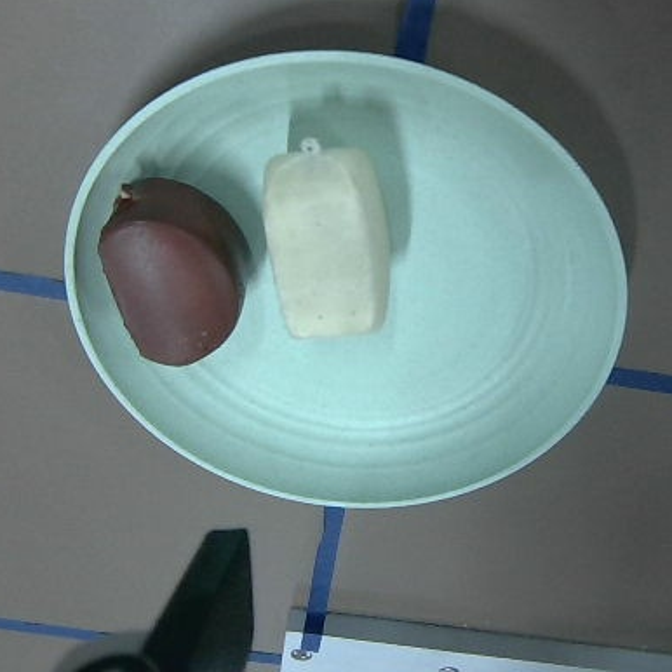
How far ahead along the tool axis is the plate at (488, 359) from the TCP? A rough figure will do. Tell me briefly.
Roughly 166mm ahead of the tips.
